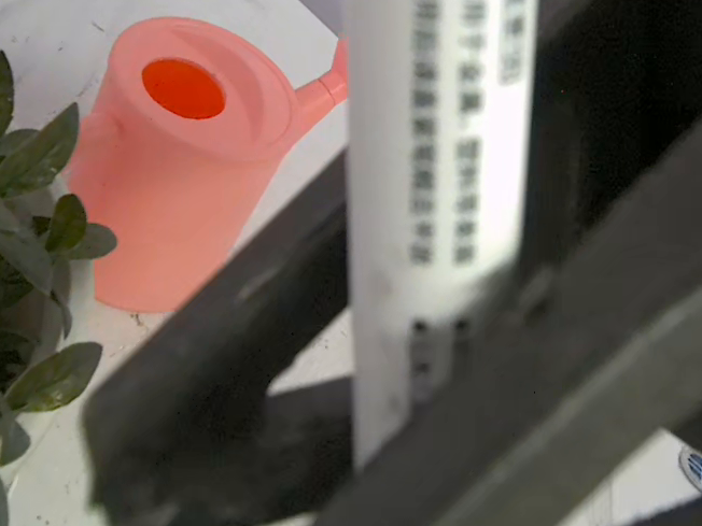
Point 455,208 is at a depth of 5.1 centimeters.
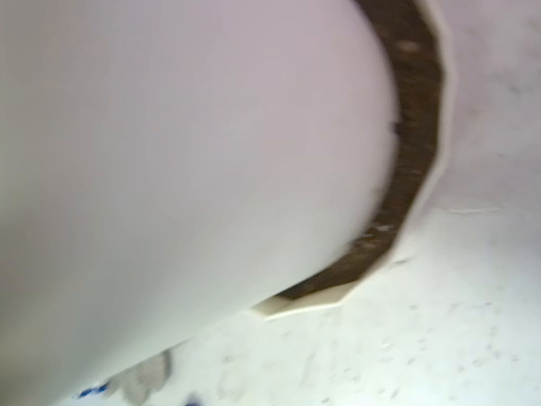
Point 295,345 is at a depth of 17.8 centimeters.
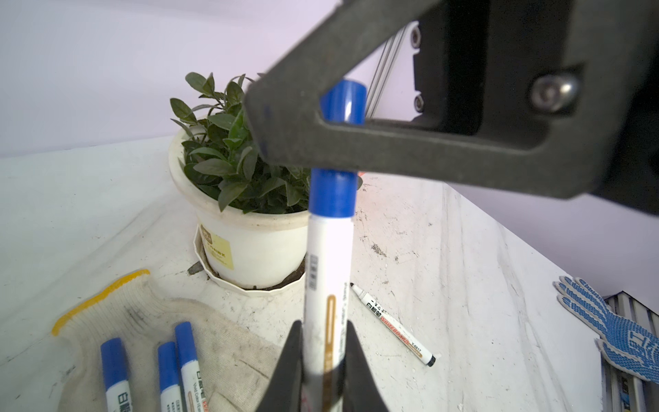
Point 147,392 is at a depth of 19.1 centimeters.
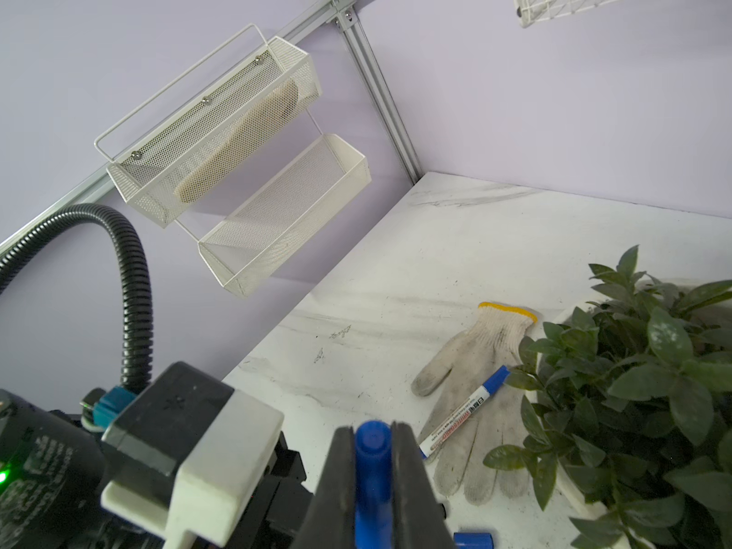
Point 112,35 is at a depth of 45.3 centimeters.
